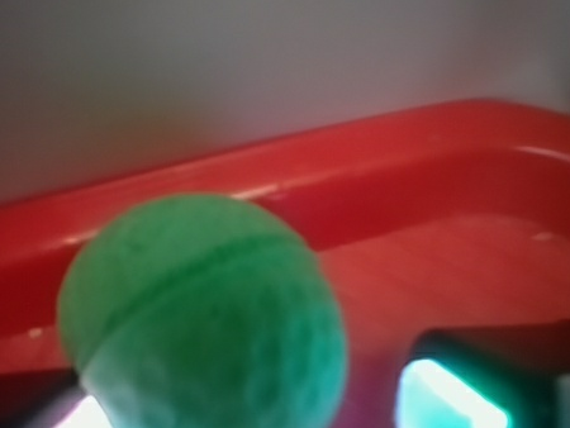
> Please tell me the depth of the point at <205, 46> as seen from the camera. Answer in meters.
0.059
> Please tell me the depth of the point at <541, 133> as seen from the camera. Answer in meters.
0.084
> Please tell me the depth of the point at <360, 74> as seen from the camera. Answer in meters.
0.072
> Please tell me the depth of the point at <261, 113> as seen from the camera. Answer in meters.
0.073
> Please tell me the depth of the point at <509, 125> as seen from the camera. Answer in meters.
0.084
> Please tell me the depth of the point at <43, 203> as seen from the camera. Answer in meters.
0.068
